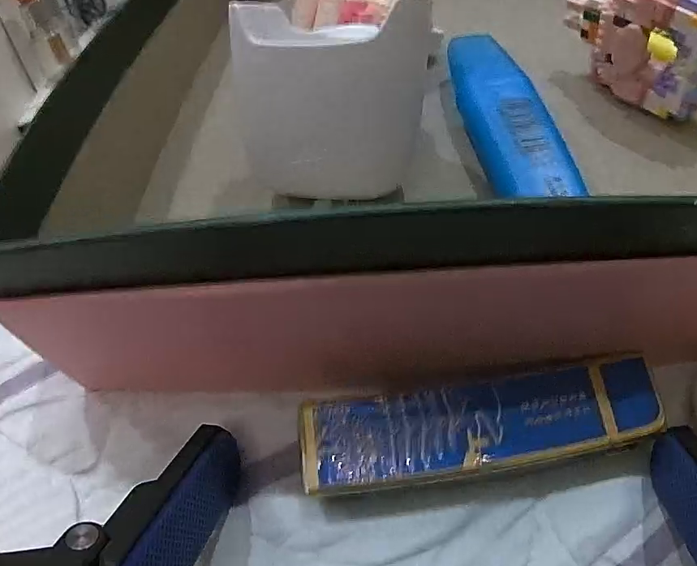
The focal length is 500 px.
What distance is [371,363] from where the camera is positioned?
102 millimetres

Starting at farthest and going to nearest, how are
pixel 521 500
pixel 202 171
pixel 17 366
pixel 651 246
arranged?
pixel 202 171, pixel 17 366, pixel 521 500, pixel 651 246

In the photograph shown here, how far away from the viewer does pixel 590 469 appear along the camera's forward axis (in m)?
0.097

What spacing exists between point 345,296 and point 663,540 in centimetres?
8.8

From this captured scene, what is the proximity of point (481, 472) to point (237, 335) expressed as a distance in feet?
0.181

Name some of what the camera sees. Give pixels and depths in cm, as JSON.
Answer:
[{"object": "pink box", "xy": [453, 319], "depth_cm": 8.8}, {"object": "shiny blue rectangular tin", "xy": [482, 422], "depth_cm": 9.6}]

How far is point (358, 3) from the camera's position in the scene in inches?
6.03

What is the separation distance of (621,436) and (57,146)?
155mm

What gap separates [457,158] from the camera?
0.492ft

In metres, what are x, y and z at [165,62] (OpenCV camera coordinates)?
(-0.074, -0.083, 0.172)

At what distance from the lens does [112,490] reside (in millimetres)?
110

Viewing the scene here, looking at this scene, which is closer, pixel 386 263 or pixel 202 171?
pixel 386 263

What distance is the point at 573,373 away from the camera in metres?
0.098

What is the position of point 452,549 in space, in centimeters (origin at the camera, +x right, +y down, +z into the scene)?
(2.0, 5.6, 9.3)

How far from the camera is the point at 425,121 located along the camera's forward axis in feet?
0.533

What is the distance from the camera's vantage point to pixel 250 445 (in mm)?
112

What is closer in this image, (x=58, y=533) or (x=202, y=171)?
(x=58, y=533)

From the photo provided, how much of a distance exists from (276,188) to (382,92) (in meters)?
0.040
